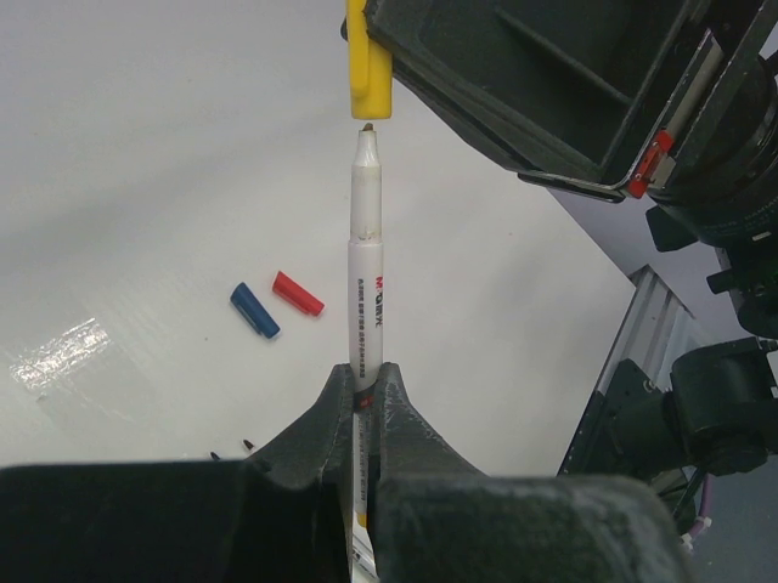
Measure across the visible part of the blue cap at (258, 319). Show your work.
Actual span ≈ 4.2 cm
Edges: (235, 289), (274, 338)
Span in the image = √((274 − 235)² + (338 − 289)²) = 63 px
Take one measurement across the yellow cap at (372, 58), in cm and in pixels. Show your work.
Actual span ≈ 1.1 cm
Edges: (349, 60), (392, 58)
Span in the image = √((392 − 349)² + (60 − 58)²) = 43 px
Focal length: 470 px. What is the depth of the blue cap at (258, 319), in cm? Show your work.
Distance from the camera = focal length × actual span / span in the image = 470 × 4.2 / 63 = 31.3 cm
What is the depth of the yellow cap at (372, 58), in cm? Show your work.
Distance from the camera = focal length × actual span / span in the image = 470 × 1.1 / 43 = 12.0 cm
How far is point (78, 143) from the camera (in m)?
0.316
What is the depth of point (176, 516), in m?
0.032
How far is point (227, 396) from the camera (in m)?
0.290
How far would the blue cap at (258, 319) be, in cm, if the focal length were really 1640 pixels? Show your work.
Distance from the camera = focal length × actual span / span in the image = 1640 × 4.2 / 63 = 109.3 cm
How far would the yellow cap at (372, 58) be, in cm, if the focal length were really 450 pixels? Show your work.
Distance from the camera = focal length × actual span / span in the image = 450 × 1.1 / 43 = 11.5 cm
